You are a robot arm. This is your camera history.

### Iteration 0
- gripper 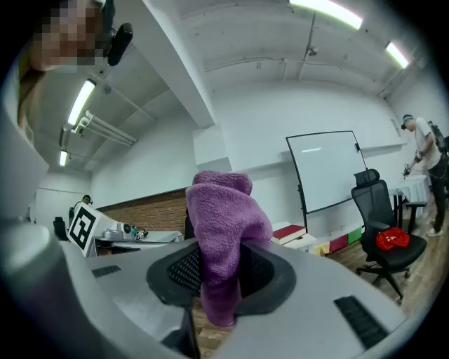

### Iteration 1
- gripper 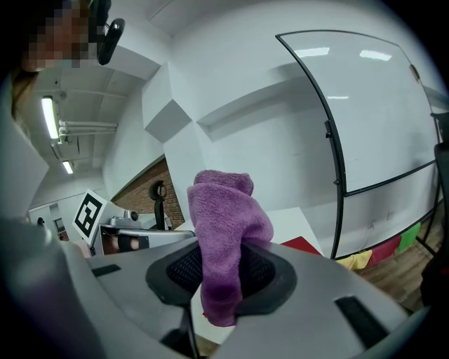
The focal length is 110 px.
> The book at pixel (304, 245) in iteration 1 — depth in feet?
Roughly 0.7 ft from the viewpoint.
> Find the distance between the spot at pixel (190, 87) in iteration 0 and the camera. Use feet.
About 2.5 ft from the camera.

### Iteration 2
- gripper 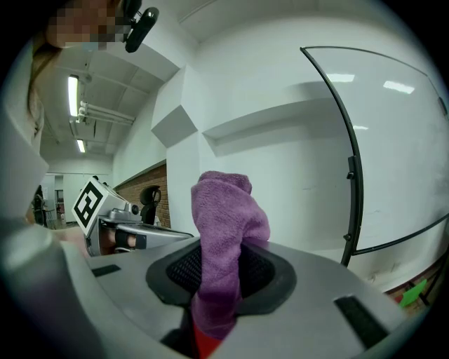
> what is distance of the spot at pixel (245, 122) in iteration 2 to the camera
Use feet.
The depth is 2.0 ft.
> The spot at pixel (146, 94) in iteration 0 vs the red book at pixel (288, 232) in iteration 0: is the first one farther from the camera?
Yep
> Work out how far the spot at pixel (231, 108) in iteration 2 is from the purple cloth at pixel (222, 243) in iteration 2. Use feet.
Just about 2.3 ft.
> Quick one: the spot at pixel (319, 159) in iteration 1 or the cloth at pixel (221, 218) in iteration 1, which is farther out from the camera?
It's the spot at pixel (319, 159) in iteration 1.
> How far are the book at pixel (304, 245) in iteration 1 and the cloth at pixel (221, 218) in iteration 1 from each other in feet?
About 1.0 ft apart.
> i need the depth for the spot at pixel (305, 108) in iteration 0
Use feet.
Estimated at 4.0 ft.
